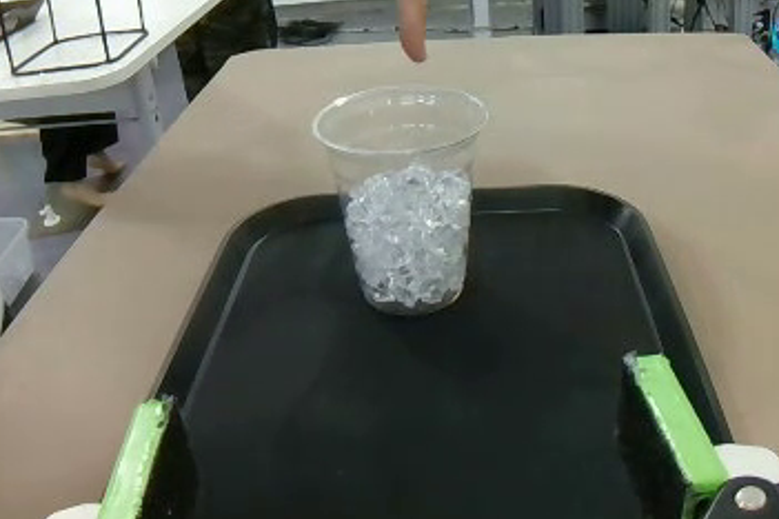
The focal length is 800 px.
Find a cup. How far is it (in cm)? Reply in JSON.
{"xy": [398, 191], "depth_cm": 40.1}
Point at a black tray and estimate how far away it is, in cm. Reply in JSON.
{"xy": [418, 491], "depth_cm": 32.4}
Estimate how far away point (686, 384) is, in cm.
36.0
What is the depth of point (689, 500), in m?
0.100
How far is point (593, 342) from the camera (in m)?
0.403
